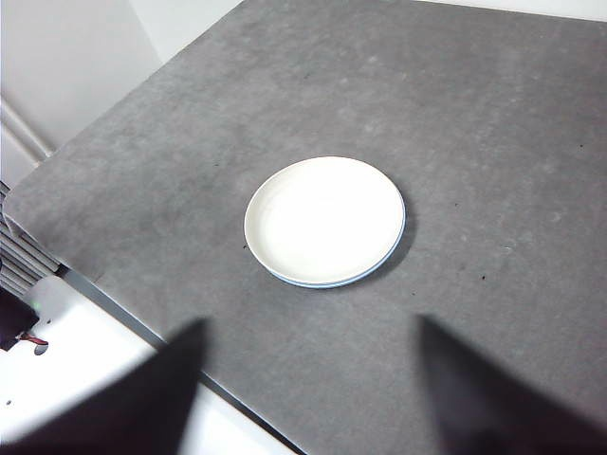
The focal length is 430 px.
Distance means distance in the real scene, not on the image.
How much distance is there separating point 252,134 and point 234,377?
1.305 feet

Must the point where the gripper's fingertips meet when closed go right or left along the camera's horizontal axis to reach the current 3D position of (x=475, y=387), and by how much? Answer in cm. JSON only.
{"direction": "right", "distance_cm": 3.1}

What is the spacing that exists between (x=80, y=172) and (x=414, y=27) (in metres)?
0.647

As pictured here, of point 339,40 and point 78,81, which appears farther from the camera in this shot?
point 78,81

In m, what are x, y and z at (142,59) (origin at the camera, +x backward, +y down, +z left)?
(-1.510, -0.588, 0.591)

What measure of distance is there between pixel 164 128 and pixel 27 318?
0.377 metres

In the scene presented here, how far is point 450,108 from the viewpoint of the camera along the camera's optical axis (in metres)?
0.642

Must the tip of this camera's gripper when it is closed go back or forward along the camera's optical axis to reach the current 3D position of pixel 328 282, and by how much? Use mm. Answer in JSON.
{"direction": "forward", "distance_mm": 367}

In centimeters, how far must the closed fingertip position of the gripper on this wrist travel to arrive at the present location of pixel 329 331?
36.5

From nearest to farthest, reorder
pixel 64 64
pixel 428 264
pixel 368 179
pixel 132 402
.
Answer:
1. pixel 132 402
2. pixel 428 264
3. pixel 368 179
4. pixel 64 64

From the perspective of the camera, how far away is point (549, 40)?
68.3 cm

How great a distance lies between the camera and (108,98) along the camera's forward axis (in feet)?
4.846

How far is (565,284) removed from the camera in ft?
1.478

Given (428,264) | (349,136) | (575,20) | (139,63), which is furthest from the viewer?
(139,63)

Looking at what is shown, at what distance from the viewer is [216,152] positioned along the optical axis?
27.58 inches

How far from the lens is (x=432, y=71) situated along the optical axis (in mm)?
701

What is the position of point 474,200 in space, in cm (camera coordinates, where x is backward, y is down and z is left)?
(-53.6, -3.2, -20.4)

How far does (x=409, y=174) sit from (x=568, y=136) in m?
0.210

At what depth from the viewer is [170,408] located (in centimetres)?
9.2

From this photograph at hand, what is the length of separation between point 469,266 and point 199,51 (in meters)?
0.716

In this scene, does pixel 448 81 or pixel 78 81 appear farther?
pixel 78 81

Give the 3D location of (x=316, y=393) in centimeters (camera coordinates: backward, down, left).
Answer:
(-44.0, 17.2, -0.5)

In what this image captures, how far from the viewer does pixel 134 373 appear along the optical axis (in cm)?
8.9

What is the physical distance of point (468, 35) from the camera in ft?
2.410

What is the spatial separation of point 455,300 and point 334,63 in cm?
50.0

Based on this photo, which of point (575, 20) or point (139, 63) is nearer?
point (575, 20)

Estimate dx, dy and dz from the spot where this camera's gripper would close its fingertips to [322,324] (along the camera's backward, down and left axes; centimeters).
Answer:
(-36.0, 8.2, -1.2)
